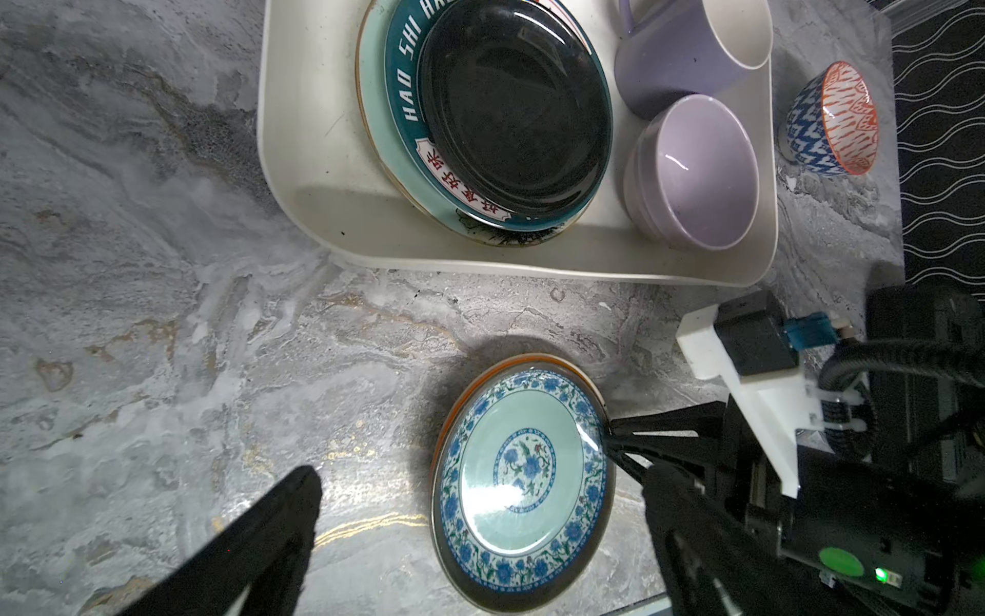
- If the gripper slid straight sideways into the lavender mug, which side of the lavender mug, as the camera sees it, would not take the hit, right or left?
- right
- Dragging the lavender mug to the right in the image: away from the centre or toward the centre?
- away from the centre
